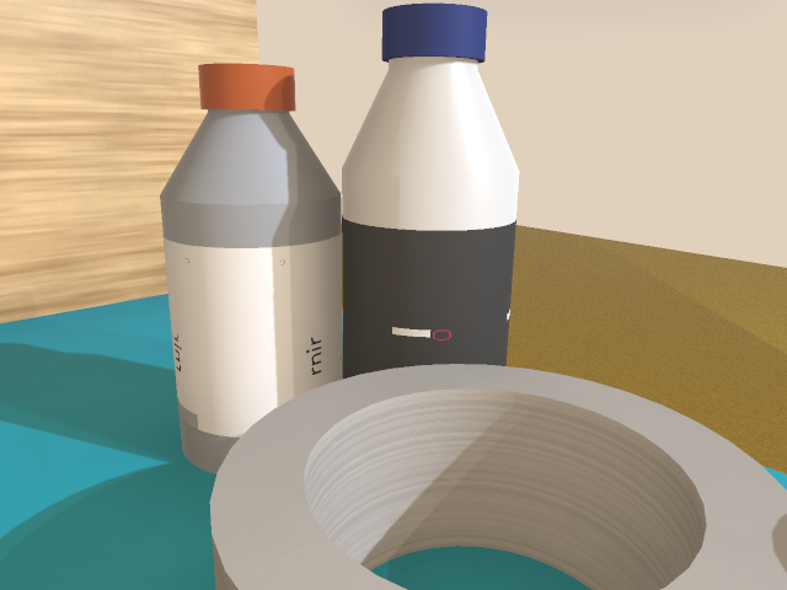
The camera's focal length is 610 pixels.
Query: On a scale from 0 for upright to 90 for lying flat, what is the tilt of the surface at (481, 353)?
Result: Approx. 0 deg
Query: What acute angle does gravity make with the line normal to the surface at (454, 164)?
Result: Approx. 64 deg
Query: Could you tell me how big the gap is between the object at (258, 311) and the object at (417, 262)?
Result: Approx. 0.4 centimetres
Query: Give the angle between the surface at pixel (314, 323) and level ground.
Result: Approx. 90 deg
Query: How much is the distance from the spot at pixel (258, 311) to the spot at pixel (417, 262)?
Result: Approx. 5.3 centimetres
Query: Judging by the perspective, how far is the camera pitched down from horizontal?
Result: Approx. 16 deg
